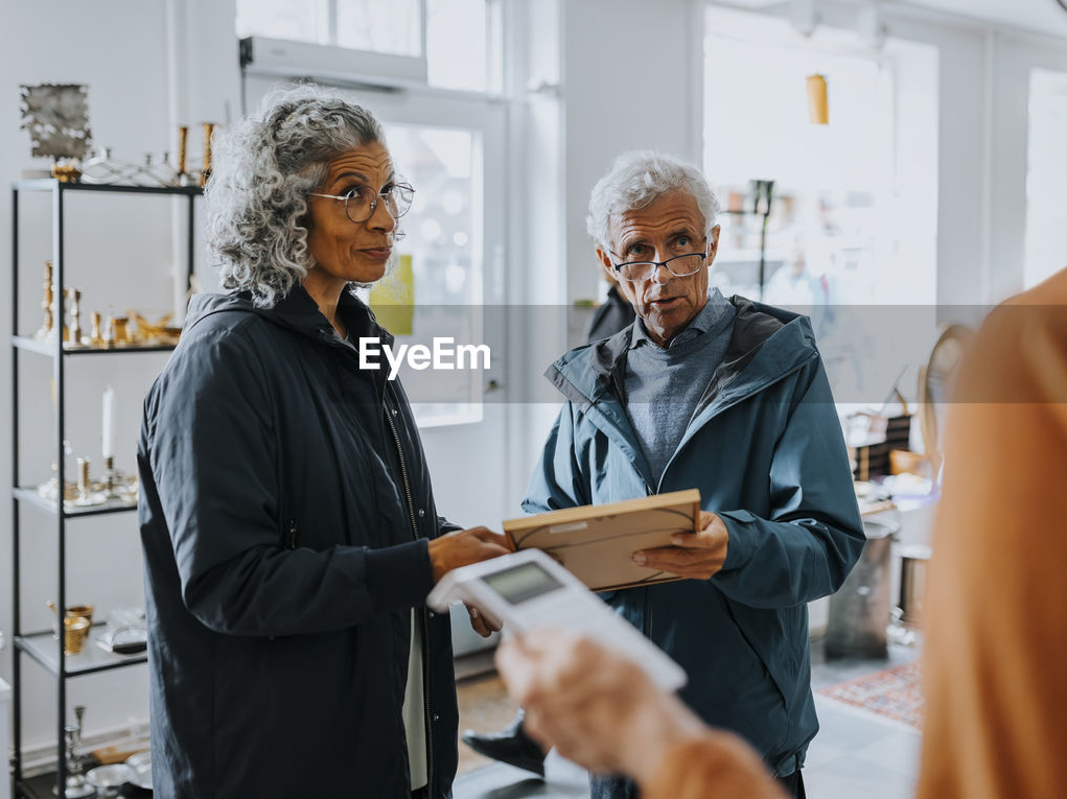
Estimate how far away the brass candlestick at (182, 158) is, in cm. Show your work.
Edge pixels: (183, 125), (181, 185)
Actual span ≈ 16.7 cm
Span in pixels = √((183 - 181)² + (185 - 125)²) = 60 px
Focal length ≈ 1060 px
Depth = focal length · actual span / span in pixels = 1060 · 16.7 / 60 = 295.0 cm
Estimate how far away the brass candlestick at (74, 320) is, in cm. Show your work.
Edge pixels: (74, 287), (74, 346)
Actual span ≈ 15.9 cm
Span in pixels = 346 - 287 = 59 px
Depth = focal length · actual span / span in pixels = 1060 · 15.9 / 59 = 285.7 cm
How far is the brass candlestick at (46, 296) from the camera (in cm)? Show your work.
Edge pixels: (52, 263), (42, 340)
Actual span ≈ 21.0 cm
Span in pixels = √((52 - 42)² + (340 - 263)²) = 78 px
Depth = focal length · actual span / span in pixels = 1060 · 21.0 / 78 = 285.4 cm
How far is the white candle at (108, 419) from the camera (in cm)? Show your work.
Edge pixels: (108, 387), (108, 460)
Actual span ≈ 19.7 cm
Span in pixels = 460 - 387 = 73 px
Depth = focal length · actual span / span in pixels = 1060 · 19.7 / 73 = 286.1 cm
